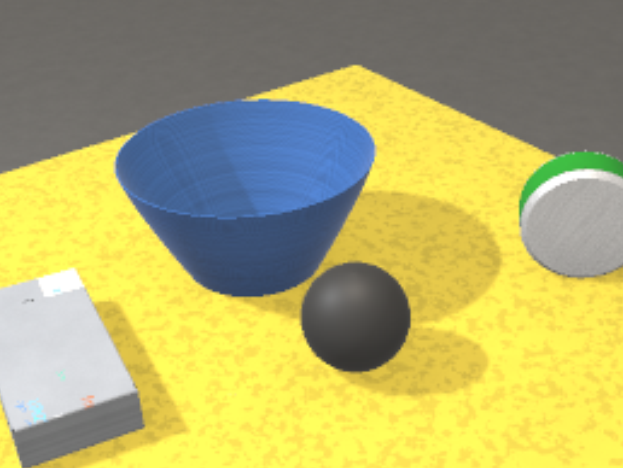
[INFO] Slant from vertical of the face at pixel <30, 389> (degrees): 90
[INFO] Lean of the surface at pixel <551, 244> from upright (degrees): 0
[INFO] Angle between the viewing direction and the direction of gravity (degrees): 58
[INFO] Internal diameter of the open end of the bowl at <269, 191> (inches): 6.9
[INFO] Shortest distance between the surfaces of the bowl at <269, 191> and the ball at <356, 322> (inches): 1.3
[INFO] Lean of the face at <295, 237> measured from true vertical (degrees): 24
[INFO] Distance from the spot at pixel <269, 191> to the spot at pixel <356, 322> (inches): 8.6
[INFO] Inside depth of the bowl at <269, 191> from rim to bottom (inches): 3.1
